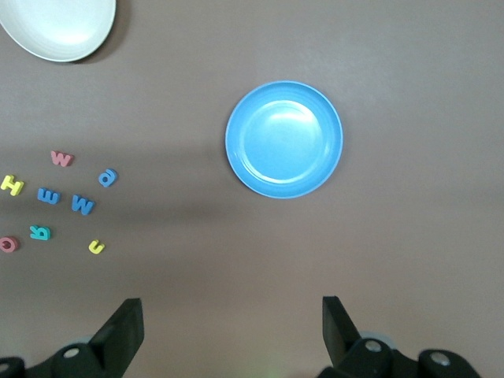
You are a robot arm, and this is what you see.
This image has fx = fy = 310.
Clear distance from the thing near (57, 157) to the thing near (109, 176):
0.056 meters
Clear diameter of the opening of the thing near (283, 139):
0.187 meters
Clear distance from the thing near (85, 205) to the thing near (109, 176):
0.041 meters
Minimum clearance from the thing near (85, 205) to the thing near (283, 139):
0.274 meters
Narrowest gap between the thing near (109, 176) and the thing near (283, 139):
0.209 meters
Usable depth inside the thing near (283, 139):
0.021 meters
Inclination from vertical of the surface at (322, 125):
77°
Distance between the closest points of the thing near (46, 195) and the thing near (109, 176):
0.083 meters
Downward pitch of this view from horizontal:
76°
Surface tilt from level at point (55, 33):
3°
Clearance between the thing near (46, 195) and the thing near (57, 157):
0.053 meters
